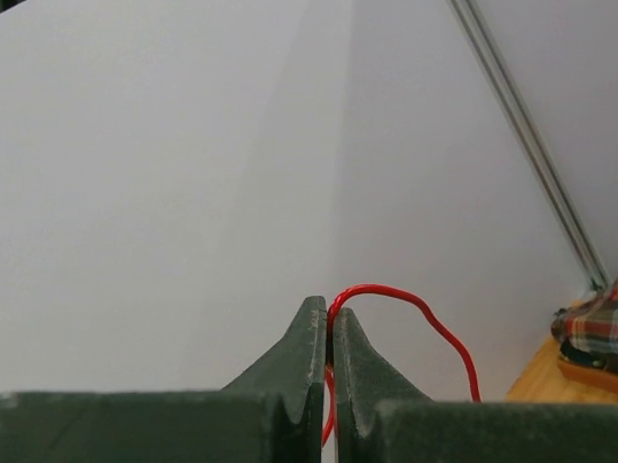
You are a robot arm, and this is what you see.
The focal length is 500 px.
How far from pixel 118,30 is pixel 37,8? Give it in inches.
3.4 inches
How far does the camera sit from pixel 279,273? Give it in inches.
27.9 inches
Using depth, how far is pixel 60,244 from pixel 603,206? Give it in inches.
35.8 inches
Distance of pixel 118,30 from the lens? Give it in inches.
24.4 inches
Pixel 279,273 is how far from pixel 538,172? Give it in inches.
22.5 inches
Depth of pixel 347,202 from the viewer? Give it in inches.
30.0 inches
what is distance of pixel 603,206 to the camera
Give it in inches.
35.8 inches
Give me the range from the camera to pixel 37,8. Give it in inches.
23.0 inches
